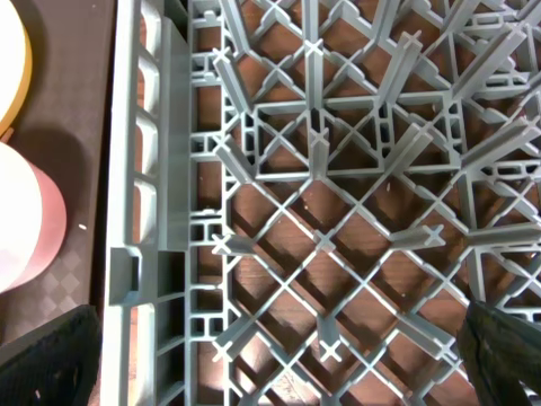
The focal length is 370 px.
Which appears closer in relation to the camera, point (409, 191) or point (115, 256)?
point (115, 256)

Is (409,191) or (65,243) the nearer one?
(409,191)

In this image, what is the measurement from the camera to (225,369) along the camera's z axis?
0.258 meters

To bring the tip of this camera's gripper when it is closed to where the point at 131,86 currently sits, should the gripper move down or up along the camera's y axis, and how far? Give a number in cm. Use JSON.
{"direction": "up", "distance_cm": 10.0}

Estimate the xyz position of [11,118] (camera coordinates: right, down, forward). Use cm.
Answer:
(-22.3, -7.2, 31.4)

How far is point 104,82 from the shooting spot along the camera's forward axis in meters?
0.315

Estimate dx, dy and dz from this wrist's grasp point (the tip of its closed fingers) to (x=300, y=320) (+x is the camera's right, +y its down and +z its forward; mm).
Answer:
(22, 53, 176)

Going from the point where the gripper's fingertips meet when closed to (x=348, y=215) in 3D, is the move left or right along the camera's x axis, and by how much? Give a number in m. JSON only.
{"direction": "right", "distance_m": 0.055}

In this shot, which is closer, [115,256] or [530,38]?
[115,256]

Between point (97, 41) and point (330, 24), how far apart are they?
0.204m

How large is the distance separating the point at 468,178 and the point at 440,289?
0.263 feet

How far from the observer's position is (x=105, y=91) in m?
0.314

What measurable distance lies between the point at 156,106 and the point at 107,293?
0.120m

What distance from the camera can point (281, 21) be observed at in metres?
0.297

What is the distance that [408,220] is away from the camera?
0.270 meters

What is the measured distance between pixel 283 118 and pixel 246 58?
62 millimetres

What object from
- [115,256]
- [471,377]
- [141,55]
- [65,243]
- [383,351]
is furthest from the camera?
[65,243]

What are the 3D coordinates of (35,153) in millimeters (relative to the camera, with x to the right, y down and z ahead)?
(-202, -42, 314)

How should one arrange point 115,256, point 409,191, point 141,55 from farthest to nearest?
1. point 409,191
2. point 141,55
3. point 115,256

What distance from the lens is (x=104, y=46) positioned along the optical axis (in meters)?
0.321

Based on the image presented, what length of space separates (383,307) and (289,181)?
0.376 ft

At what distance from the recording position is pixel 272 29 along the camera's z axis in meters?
0.301

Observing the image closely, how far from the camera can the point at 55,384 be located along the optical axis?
0.263ft

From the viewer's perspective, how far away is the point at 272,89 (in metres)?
0.291

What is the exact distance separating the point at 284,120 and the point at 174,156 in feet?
0.296

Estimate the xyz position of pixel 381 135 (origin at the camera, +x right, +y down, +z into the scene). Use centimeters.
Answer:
(8.3, -5.0, 27.2)

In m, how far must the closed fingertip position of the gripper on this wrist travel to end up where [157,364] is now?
0.158
